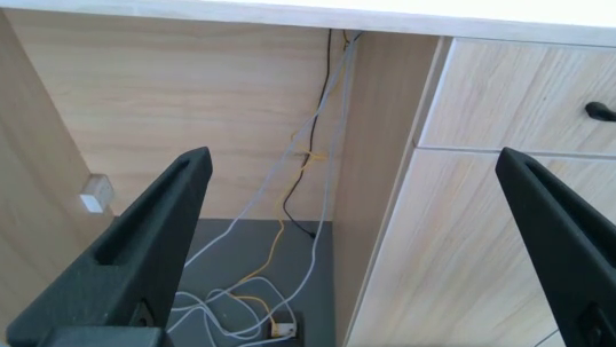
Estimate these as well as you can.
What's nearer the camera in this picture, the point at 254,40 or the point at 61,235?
the point at 254,40

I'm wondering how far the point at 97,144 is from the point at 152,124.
19.1 cm

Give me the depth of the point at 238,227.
131.3 cm

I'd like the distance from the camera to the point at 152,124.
105.3 cm

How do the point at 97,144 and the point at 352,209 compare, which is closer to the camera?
the point at 352,209

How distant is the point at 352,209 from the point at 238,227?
59.4 cm

